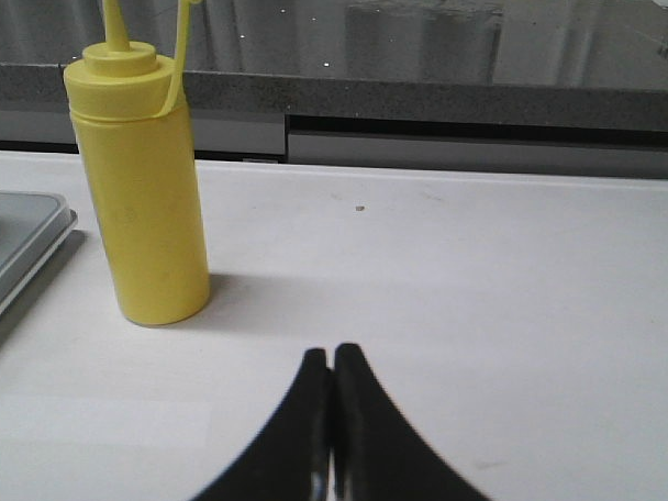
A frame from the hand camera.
distant one of point 555,487, point 390,95 ... point 390,95
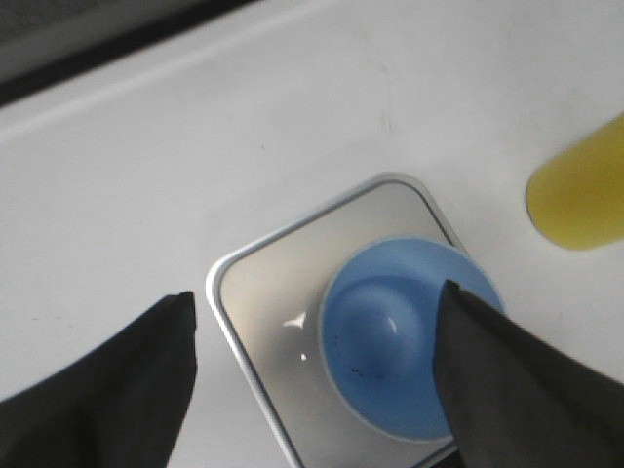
distant one of point 258,339, point 68,233 ... point 68,233
